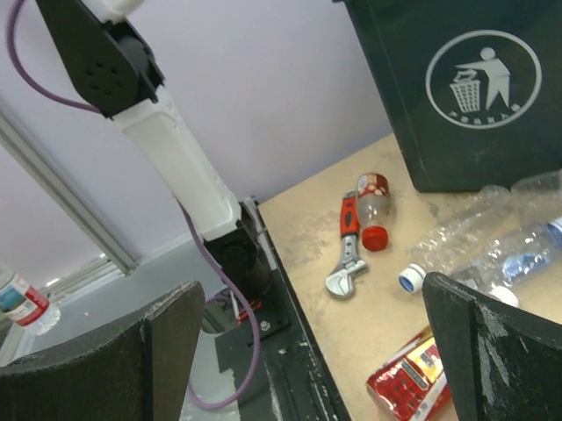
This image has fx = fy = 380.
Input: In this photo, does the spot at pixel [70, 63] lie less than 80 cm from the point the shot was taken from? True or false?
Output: true
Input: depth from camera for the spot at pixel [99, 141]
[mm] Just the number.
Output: 743
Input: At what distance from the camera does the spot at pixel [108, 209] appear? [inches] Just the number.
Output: 31.9
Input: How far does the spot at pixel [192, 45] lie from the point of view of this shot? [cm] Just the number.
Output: 71.0
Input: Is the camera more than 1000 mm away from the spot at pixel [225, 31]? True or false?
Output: false
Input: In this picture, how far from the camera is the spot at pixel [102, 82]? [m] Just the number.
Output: 0.398
